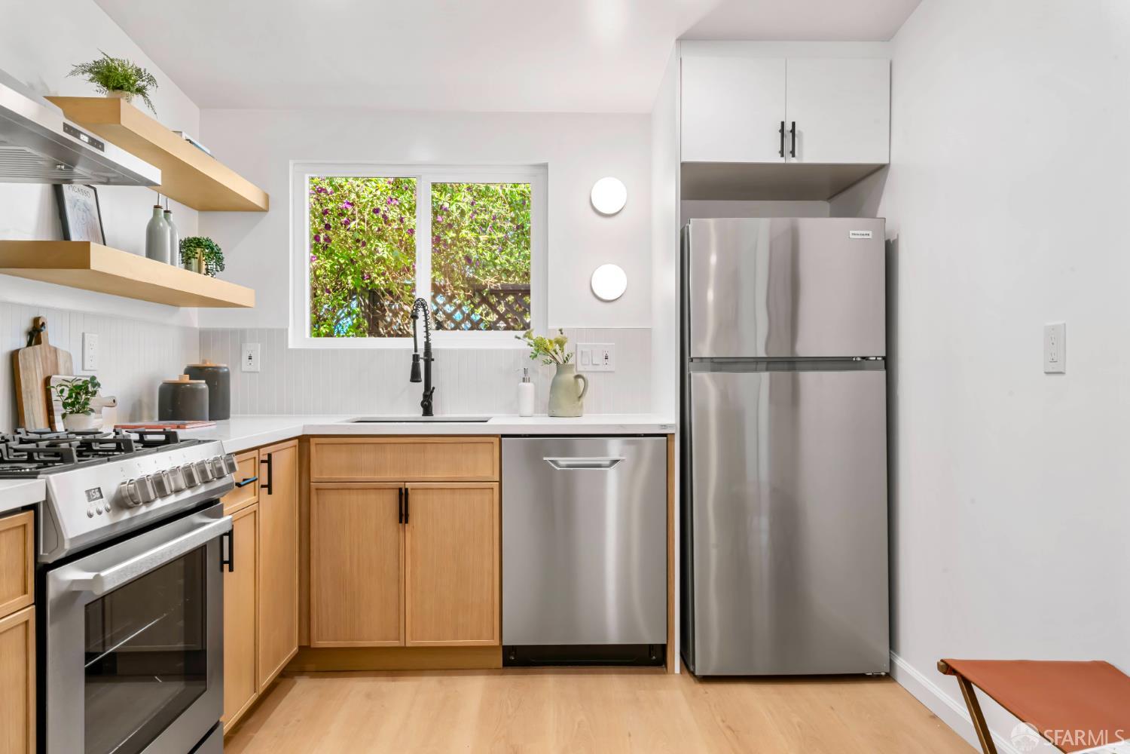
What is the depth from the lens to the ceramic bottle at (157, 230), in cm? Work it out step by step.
Edge pixels: (158, 204), (158, 261)
True span across the view ≈ 20.6 cm
Span in pixels = 261 − 204 = 57 px
Focal length ≈ 780 px
Depth = focal length × true span ÷ span in pixels = 780 × 20.6 ÷ 57 = 281.9 cm
